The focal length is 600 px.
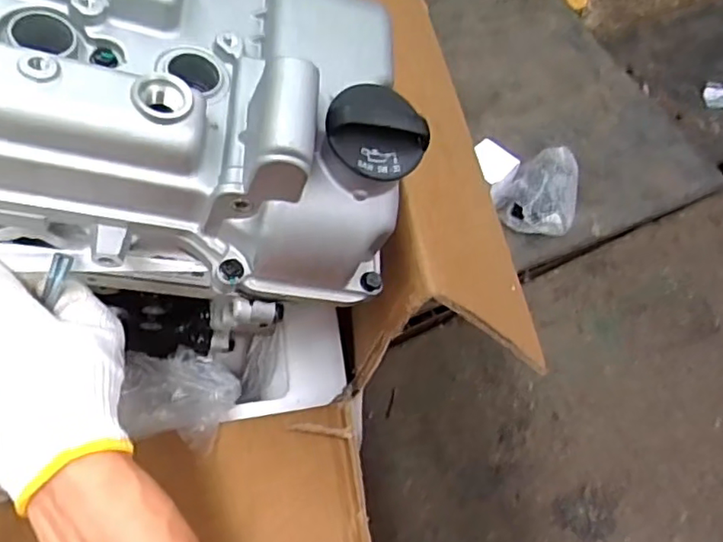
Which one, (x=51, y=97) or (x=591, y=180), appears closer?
(x=51, y=97)

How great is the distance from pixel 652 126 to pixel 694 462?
589 mm

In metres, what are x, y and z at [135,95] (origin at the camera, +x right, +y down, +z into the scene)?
(-0.109, -0.085, 0.298)

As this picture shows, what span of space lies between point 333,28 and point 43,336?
9.82 inches

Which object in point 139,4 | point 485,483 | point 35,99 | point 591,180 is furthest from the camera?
point 591,180

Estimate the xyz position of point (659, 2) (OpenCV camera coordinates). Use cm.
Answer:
(64.4, -58.0, 125.9)

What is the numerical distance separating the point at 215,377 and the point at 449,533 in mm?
354

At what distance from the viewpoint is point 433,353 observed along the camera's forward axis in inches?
33.02

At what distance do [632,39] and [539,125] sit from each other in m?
0.37

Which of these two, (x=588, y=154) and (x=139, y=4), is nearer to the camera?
(x=139, y=4)

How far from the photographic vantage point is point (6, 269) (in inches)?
14.92

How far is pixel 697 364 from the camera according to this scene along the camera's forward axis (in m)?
0.86

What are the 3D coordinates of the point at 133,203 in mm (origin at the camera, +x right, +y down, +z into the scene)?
(-123, -36, 331)

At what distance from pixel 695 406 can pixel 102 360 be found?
2.589 feet

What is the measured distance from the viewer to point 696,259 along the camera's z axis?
93.7 cm

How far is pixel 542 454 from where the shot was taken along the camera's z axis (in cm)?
76.4

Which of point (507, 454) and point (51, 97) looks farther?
point (507, 454)

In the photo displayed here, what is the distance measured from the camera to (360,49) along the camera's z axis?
367mm

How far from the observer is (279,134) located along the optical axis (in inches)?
11.23

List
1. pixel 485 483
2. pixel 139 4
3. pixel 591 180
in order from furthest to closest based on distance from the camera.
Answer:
pixel 591 180 → pixel 485 483 → pixel 139 4

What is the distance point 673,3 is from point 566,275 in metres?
0.77

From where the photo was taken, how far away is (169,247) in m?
0.39

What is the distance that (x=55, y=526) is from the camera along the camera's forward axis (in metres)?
0.33
